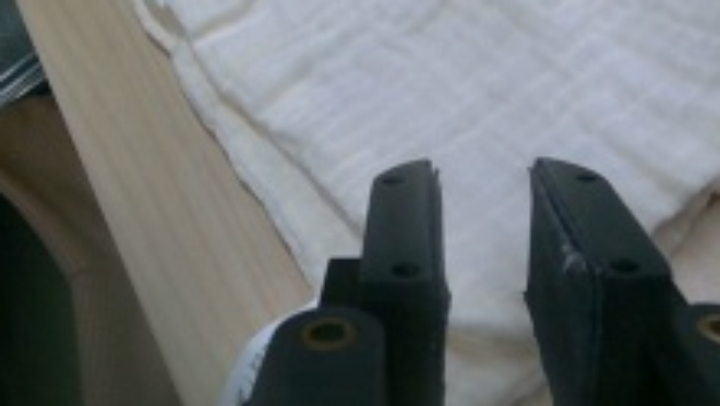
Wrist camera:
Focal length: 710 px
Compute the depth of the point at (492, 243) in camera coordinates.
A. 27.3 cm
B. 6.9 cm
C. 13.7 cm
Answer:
C
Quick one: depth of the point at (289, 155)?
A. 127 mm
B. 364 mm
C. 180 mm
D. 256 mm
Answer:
C
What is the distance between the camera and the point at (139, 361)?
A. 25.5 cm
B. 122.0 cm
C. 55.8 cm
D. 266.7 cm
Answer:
A
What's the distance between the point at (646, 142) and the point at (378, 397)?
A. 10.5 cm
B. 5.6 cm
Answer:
A
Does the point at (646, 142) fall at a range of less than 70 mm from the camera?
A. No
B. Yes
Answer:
A
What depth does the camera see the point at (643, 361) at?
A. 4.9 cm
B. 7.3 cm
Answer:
B
